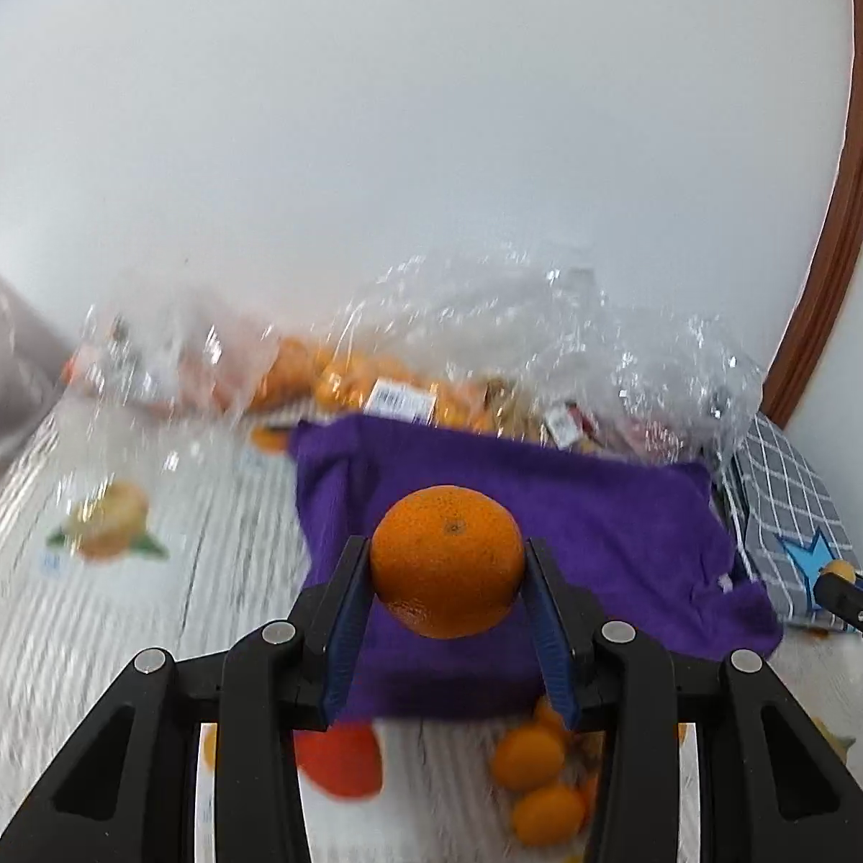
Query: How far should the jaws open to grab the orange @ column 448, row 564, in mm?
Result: about 39 mm
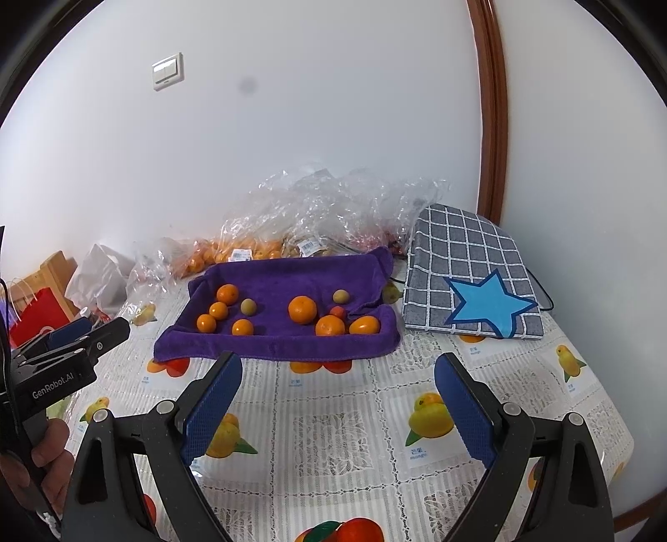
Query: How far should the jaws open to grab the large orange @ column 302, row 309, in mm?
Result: about 43 mm
